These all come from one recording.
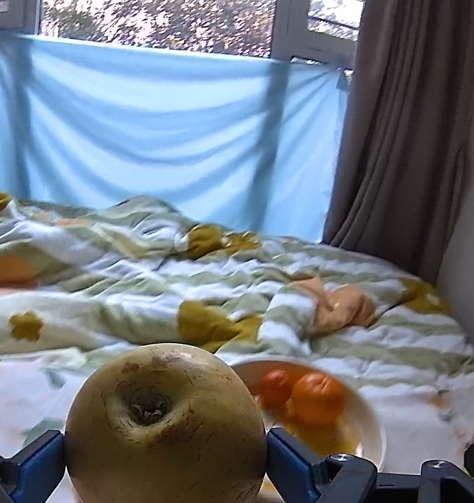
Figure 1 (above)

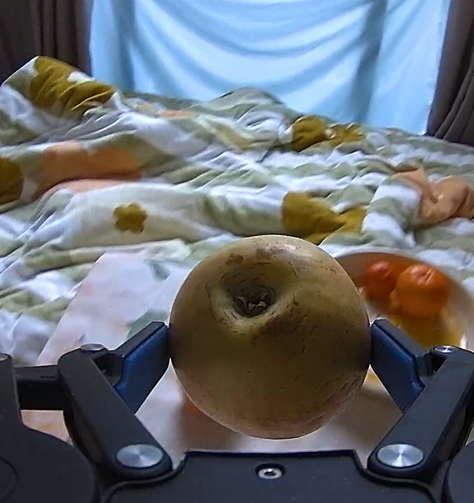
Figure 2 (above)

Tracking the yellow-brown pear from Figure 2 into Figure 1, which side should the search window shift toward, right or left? left
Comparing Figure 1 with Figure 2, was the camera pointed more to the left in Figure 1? no
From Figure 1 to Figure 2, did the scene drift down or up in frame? up
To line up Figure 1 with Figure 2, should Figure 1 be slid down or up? up
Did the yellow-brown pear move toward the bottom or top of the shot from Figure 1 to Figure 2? top
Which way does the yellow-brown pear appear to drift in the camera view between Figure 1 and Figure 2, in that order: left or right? right
